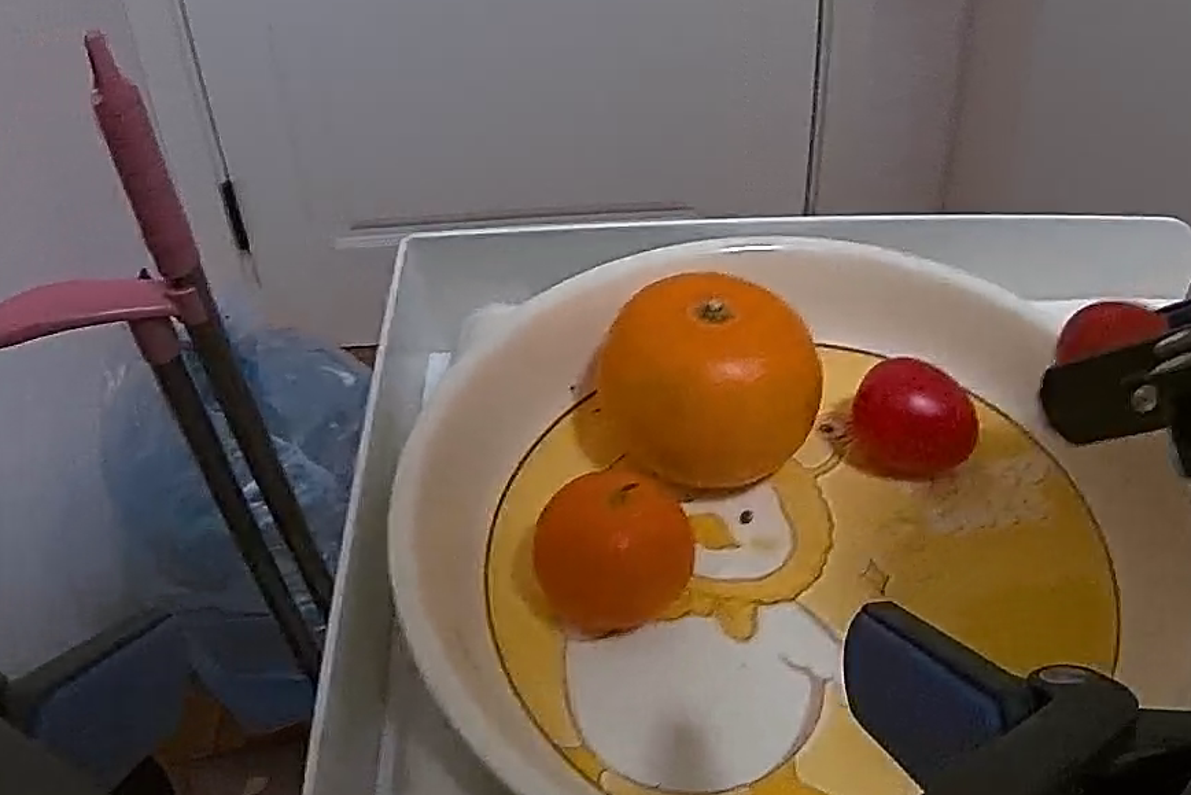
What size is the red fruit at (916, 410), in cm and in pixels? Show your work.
Actual span ≈ 3.3 cm
Edges: (902, 481), (926, 362)
Span in pixels = √((926 − 902)² + (481 − 362)²) = 121 px
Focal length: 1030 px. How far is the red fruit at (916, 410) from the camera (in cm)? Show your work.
Depth = focal length × actual span ÷ span in pixels = 1030 × 3.3 ÷ 121 = 28.1 cm
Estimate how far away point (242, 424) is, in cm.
50.9
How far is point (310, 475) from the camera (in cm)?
80.6
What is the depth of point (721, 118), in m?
1.236
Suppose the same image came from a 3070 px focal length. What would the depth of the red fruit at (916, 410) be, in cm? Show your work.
Depth = focal length × actual span ÷ span in pixels = 3070 × 3.3 ÷ 121 = 83.7 cm
